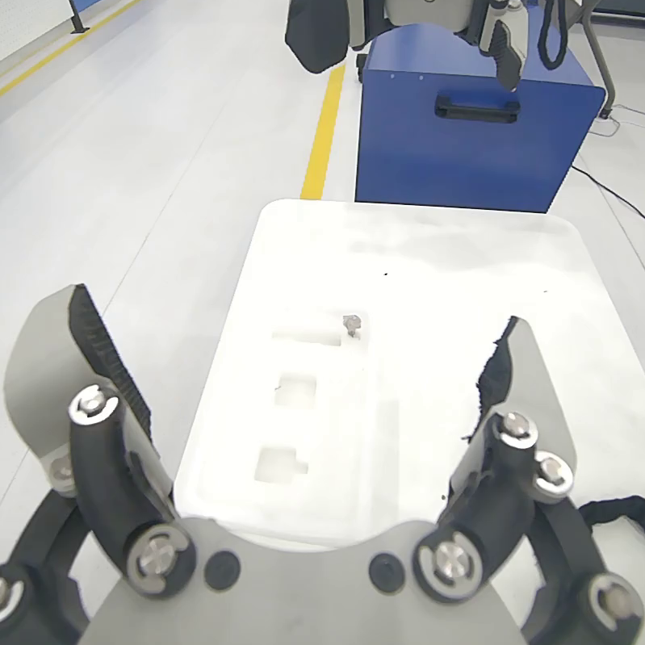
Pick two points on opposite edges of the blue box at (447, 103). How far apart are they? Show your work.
Real size ≈ 40.6 cm
Opposite edges: (362, 98), (597, 112)
Size in the image = √((597 - 362)² + (112 - 98)²) = 235 px
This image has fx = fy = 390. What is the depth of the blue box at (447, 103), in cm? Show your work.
Depth = focal length × real size / size in the image = 390 × 40.6 / 235 = 67.4 cm
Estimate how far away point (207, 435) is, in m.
0.447
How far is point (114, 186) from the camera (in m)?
1.875
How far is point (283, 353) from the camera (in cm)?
52.1
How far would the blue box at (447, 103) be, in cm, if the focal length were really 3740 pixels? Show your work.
Depth = focal length × real size / size in the image = 3740 × 40.6 / 235 = 646.1 cm
